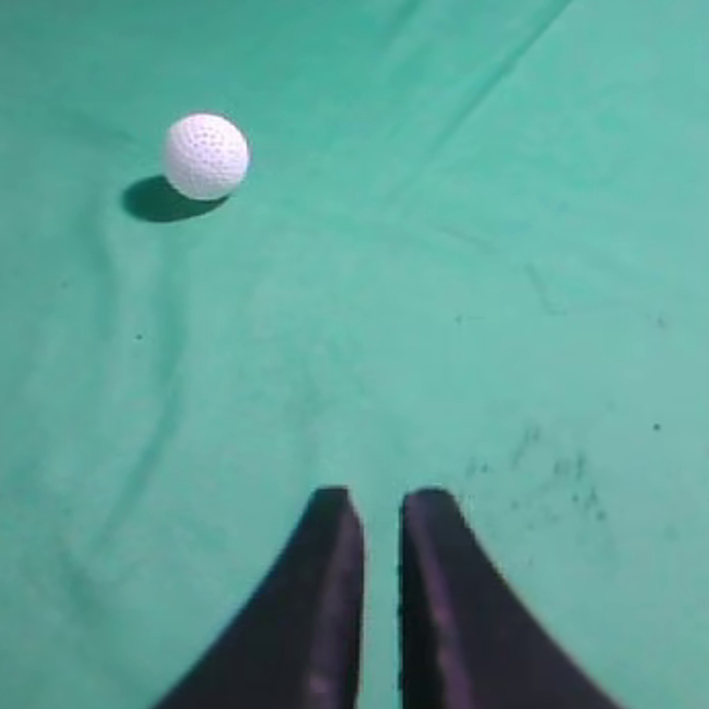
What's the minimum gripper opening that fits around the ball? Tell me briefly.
Around 3.8 cm, I'd say.

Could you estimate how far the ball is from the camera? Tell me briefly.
Estimated at 46.0 cm.

